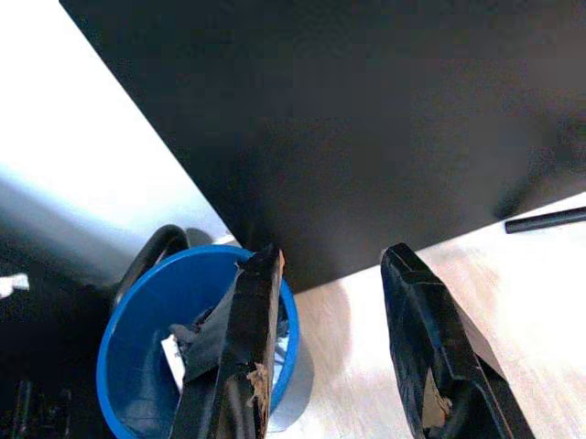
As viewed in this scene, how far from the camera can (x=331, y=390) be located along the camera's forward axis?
711 mm

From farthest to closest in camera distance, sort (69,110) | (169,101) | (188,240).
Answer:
1. (188,240)
2. (69,110)
3. (169,101)

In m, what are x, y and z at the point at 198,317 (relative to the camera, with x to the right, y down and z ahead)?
(-0.181, 0.197, 0.717)

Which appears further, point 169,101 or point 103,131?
point 103,131

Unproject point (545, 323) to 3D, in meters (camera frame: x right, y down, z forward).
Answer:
(0.475, 0.200, 0.684)

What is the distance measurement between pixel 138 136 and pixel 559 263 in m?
0.84

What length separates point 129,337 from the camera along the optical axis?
611 millimetres

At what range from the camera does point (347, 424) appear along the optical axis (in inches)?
26.52

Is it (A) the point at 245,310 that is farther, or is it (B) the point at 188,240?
(B) the point at 188,240

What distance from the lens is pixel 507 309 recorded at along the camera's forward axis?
27.95 inches

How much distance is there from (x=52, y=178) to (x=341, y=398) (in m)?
0.66

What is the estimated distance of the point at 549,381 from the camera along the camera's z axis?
636mm

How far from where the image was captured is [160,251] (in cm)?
73.3

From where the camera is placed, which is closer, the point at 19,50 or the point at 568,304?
the point at 19,50

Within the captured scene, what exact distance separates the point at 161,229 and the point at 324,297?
0.37 m

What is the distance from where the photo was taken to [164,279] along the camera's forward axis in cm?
63.8

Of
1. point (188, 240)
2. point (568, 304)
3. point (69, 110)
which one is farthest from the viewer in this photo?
point (188, 240)

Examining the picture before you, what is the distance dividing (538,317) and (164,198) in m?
0.77

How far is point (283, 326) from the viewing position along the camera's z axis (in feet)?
2.04

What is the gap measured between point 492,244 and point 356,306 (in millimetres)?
319

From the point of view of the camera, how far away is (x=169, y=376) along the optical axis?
0.68 m

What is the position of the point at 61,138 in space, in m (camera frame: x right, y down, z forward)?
(-0.368, -0.125, 0.589)

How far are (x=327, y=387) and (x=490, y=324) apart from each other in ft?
1.11
